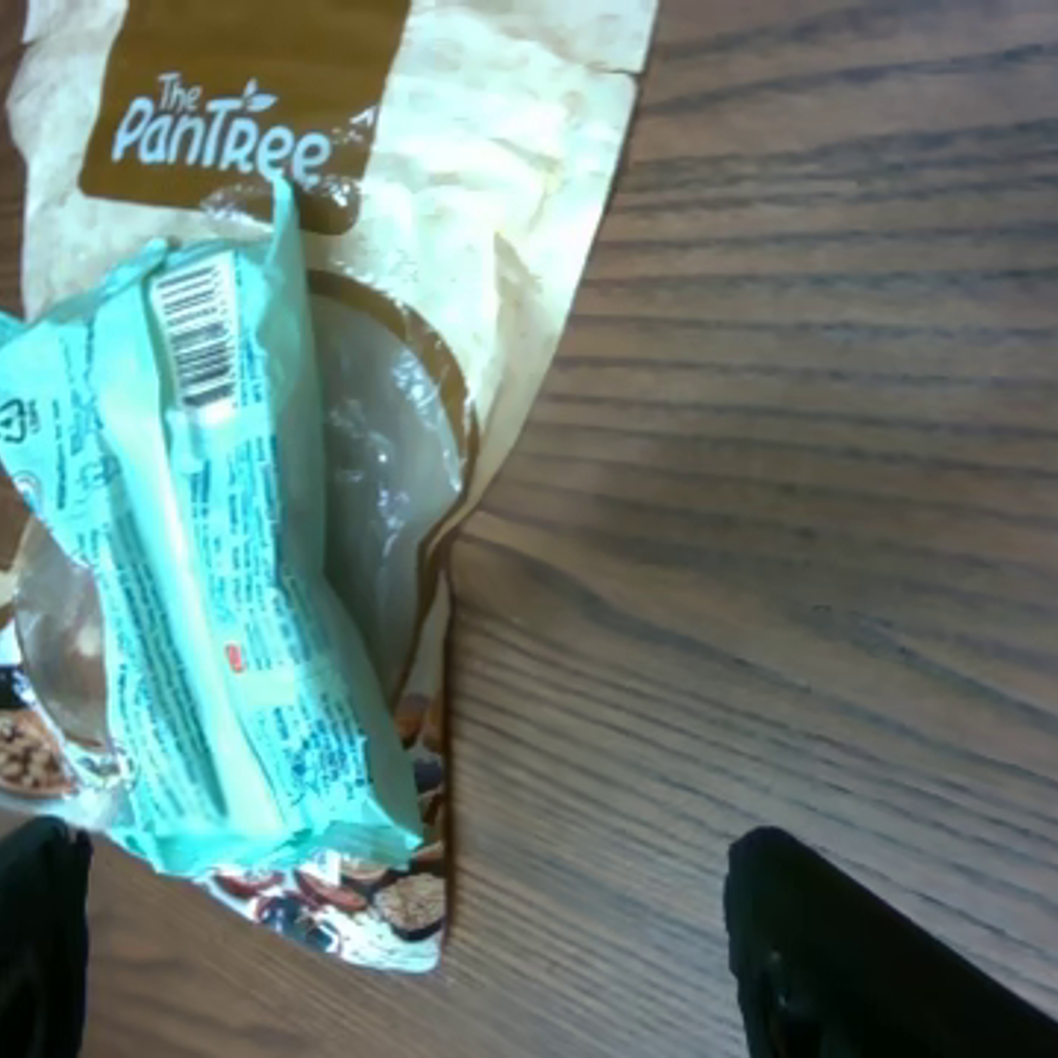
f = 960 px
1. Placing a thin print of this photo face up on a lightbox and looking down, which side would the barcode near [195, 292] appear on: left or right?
Left
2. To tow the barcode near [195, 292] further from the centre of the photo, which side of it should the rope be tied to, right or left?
Left
